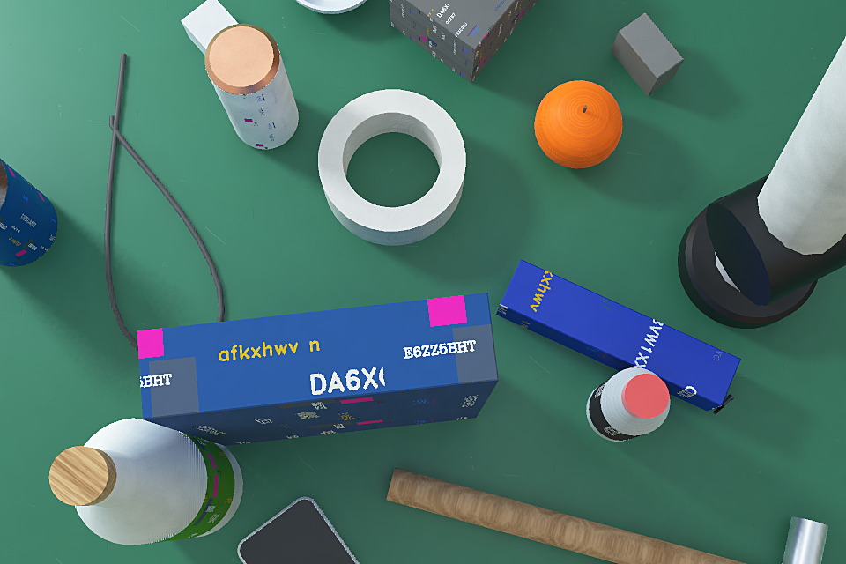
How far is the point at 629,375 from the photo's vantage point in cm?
79.8

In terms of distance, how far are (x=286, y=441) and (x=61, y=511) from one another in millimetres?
179

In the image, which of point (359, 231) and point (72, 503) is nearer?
point (72, 503)

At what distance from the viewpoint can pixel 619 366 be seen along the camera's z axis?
34.63 inches

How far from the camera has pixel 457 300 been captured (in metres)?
0.638

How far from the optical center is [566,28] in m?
0.953

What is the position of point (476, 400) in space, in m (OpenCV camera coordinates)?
(0.034, 0.076, 0.739)

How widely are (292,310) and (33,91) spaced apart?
0.925 ft

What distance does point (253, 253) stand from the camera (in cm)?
91.6

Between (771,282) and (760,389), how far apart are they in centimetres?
16.5

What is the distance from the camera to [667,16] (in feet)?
3.135

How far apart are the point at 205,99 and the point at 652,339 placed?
1.335 feet

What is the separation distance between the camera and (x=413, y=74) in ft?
3.101

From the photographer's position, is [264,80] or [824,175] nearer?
[824,175]

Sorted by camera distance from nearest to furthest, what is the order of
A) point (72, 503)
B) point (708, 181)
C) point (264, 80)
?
point (72, 503) → point (264, 80) → point (708, 181)

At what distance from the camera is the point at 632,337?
857 mm

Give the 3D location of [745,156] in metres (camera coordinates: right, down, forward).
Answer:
(0.261, -0.102, 0.932)
